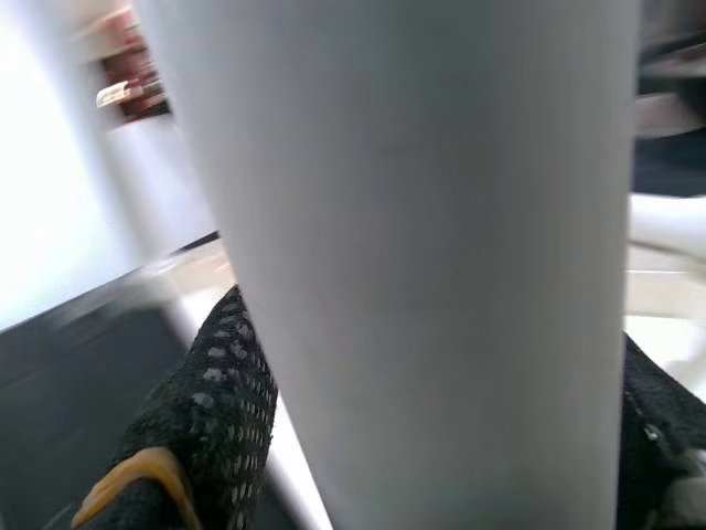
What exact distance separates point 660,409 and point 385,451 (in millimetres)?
38

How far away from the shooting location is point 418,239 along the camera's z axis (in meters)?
0.05

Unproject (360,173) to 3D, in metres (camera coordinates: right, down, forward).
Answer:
(0.001, -0.009, 0.046)

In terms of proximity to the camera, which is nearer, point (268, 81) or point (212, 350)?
point (268, 81)

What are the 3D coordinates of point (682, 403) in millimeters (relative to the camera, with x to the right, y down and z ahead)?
(45, 20, 61)

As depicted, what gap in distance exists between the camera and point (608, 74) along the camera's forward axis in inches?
1.84

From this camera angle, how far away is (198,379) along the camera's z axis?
0.06 metres

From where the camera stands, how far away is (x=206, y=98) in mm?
49

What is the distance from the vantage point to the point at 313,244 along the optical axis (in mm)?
50

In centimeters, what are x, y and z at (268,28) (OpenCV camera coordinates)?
(-0.8, -2.2, 4.3)

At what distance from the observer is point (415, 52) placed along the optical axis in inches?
1.65

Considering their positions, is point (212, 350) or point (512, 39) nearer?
point (512, 39)

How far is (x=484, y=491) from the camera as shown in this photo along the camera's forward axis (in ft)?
0.18

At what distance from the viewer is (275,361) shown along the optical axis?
0.06 meters

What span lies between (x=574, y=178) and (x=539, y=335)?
0.02 metres

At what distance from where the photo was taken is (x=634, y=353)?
67mm
